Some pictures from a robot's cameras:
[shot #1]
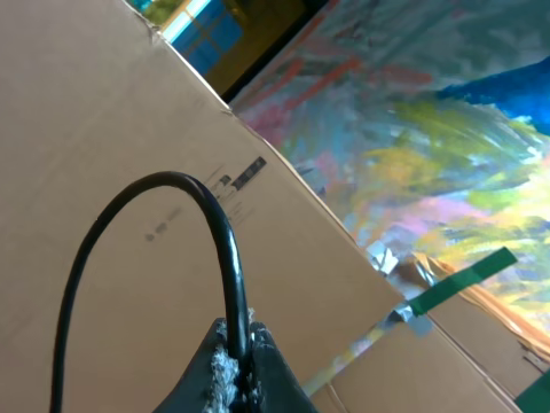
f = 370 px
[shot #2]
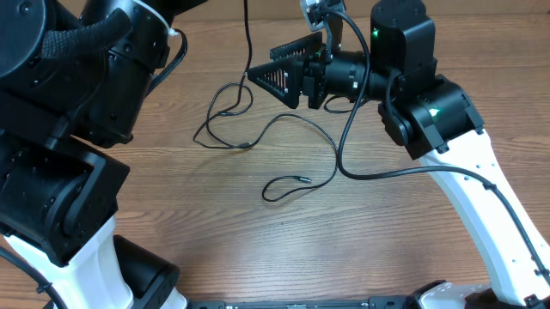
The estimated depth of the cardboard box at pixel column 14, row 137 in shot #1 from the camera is 426 millimetres.
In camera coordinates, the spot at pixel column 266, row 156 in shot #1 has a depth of 601 millimetres.
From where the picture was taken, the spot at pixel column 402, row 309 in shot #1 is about 1011 millimetres away.
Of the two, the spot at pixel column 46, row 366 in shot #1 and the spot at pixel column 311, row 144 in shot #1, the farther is the spot at pixel column 311, row 144 in shot #1.
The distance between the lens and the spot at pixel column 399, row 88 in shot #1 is 1531 millimetres.
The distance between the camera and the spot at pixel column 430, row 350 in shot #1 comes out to 919 millimetres.
